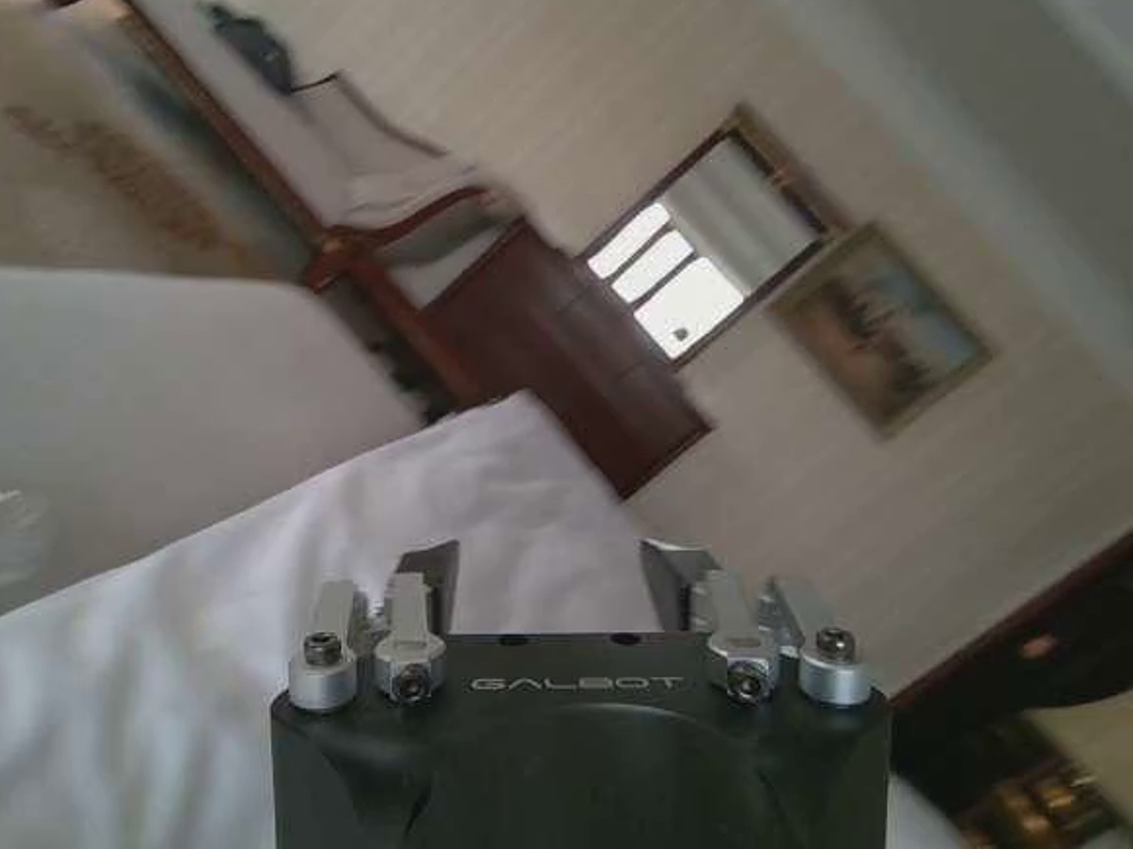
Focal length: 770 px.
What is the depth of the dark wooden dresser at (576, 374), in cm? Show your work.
Real size: about 111.6 cm
Opposite edges: (475, 266), (662, 465)
Size in pixels = sqrt((662 - 475)^2 + (465 - 266)^2) = 273 px
Distance = focal length * real size / size in pixels = 770 * 111.6 / 273 = 314.8 cm
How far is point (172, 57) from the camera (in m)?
2.993
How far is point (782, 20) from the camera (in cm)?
333.2
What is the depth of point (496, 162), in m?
3.570
